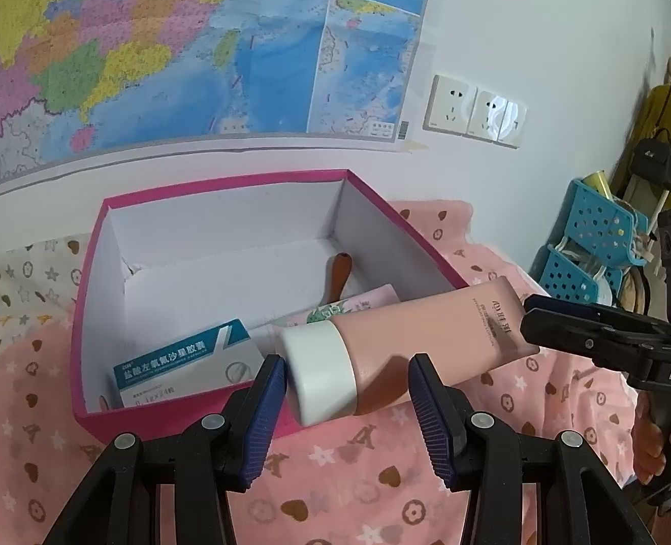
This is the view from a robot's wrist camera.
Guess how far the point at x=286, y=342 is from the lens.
Roughly 11.6 centimetres.
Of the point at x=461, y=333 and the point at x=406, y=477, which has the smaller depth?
The point at x=461, y=333 is closer.
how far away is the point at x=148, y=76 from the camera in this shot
Its depth is about 23.6 centimetres.
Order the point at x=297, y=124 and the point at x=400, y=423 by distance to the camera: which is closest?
The point at x=400, y=423 sits closer.
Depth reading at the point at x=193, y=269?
Roughly 34.5 centimetres from the viewpoint.
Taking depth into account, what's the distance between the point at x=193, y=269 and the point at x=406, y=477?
Roughly 31.1 centimetres.
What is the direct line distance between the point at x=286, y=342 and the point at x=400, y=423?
Roughly 18.3 centimetres in a straight line.
